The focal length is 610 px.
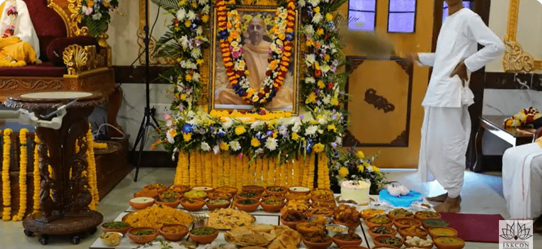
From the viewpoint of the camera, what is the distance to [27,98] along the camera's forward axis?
430 cm

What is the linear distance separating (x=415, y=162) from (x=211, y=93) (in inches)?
102

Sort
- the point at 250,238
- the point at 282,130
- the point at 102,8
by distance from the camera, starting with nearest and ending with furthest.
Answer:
1. the point at 250,238
2. the point at 282,130
3. the point at 102,8

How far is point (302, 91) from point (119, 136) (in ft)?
6.90

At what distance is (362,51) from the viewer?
553 cm

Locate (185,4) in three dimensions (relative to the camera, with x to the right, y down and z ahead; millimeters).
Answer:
(-809, -1131, 5781)

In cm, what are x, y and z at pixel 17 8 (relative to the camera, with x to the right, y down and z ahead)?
(-256, -117, 616)

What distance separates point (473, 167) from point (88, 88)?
426cm

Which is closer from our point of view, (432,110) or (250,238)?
(250,238)

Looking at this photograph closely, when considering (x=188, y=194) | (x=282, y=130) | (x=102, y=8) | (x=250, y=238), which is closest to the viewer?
(x=250, y=238)

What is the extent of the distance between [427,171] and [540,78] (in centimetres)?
196

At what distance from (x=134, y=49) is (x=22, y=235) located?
2593 millimetres

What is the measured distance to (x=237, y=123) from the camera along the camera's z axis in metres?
5.25

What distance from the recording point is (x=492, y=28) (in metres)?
6.71

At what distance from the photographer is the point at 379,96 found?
680cm

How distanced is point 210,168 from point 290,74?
49.8 inches

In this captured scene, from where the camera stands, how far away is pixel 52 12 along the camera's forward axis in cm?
636

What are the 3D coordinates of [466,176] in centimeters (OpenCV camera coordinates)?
(215, 57, 671)

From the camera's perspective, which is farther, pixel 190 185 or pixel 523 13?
pixel 523 13

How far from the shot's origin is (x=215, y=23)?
5832mm

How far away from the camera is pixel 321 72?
5.87m

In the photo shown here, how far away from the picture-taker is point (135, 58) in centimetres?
668

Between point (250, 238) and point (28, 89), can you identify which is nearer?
point (250, 238)
